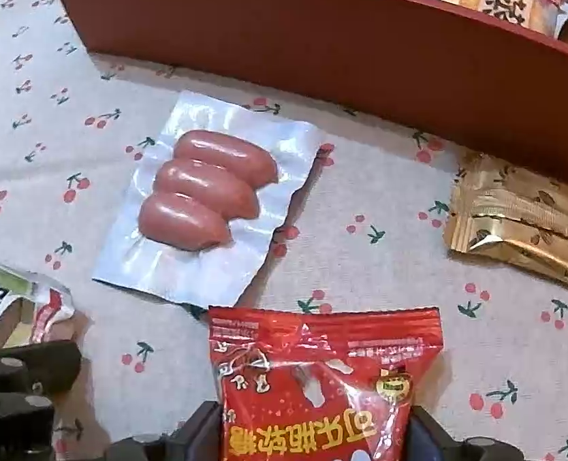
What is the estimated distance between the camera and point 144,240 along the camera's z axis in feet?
0.636

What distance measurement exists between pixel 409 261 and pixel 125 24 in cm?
18.2

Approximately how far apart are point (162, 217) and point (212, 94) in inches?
3.12

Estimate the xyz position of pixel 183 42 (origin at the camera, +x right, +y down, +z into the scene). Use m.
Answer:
(-0.049, -0.093, 0.233)

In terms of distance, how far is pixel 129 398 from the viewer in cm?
16.7

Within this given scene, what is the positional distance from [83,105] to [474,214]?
0.642 feet

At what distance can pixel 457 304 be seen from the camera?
0.174 m

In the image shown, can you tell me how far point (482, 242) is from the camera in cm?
17.8

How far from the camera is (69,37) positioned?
0.926 ft

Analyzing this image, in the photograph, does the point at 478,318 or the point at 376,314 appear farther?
the point at 478,318

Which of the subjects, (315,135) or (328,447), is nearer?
(328,447)

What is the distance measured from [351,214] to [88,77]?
16.6 cm

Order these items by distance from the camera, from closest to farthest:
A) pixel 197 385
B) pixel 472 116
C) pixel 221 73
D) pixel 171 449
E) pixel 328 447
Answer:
pixel 171 449
pixel 328 447
pixel 197 385
pixel 472 116
pixel 221 73

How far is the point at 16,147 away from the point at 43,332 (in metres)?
0.118

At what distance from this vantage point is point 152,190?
20.4 centimetres

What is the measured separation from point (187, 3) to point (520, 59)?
0.140 m

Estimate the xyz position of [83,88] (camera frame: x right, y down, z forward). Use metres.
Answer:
(-0.108, -0.079, 0.253)

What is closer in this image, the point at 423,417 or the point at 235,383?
the point at 423,417

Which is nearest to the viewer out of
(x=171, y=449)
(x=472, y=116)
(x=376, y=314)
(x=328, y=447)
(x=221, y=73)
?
(x=171, y=449)

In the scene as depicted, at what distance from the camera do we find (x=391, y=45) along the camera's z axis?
0.182m

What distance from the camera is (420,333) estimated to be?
0.461 ft

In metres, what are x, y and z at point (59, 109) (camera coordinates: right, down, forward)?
(-0.119, -0.067, 0.247)

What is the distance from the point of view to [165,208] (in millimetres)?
189
